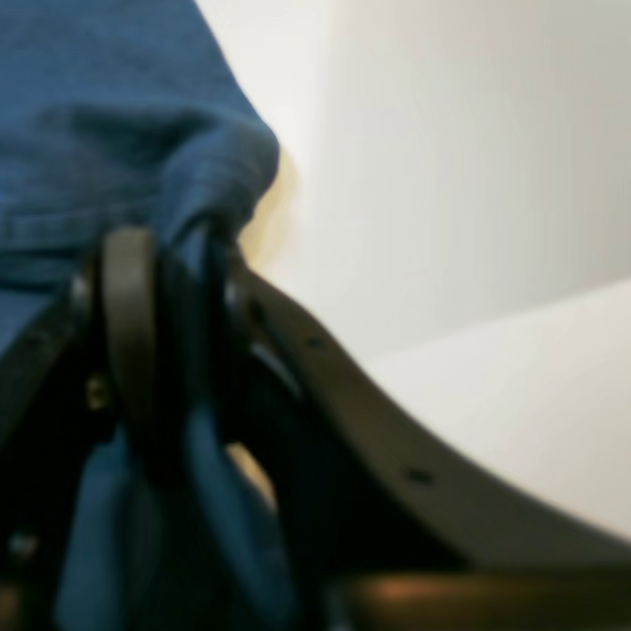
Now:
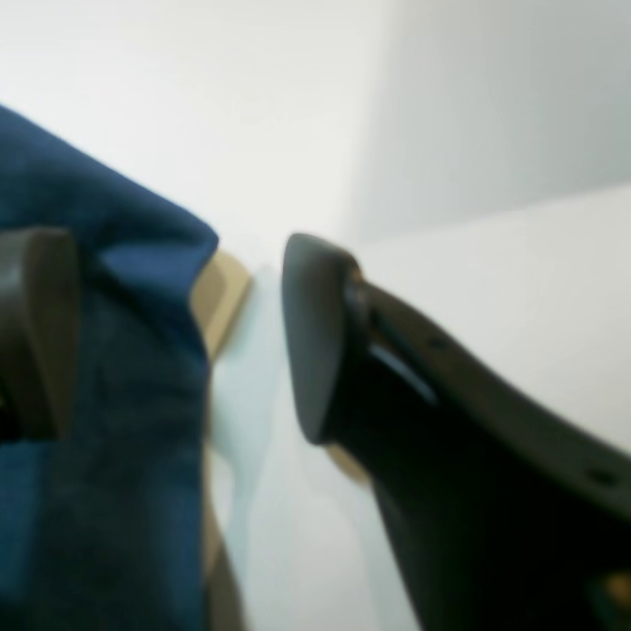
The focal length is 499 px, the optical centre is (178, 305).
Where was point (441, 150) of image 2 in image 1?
[383, 242]
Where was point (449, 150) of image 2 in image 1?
[392, 242]
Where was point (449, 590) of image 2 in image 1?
on the gripper
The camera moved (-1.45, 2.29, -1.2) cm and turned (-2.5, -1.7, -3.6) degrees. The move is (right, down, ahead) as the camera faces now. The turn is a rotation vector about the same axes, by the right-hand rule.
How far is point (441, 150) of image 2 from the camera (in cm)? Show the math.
Match in image 1: (383, 242)
Lens distortion: small
With the camera's turn undone = (383, 242) rotated by (2.5, 1.7, 3.6) degrees = (406, 233)
Shift in y = 233 − 150 = 83 px
Pixels from centre = 233 − 305 = -72 px
Depth = (focal length × move down − pixels from centre × move ahead) / shift = (499 × 2.29 − (-72) × (-1.2)) / 83 = (1142.71 − 86.4) / 83 = 1056.31 / 83 = 12.7 cm
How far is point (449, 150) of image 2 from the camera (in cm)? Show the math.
Match in image 1: (392, 242)
Lens distortion: small
With the camera's turn undone = (392, 242) rotated by (2.5, 1.7, 3.6) degrees = (415, 233)
Shift in y = 233 − 150 = 83 px
Pixels from centre = 233 − 305 = -72 px
Depth = (focal length × move down − pixels from centre × move ahead) / shift = (499 × 2.29 − (-72) × (-1.2)) / 83 = (1142.71 − 86.4) / 83 = 1056.31 / 83 = 12.7 cm
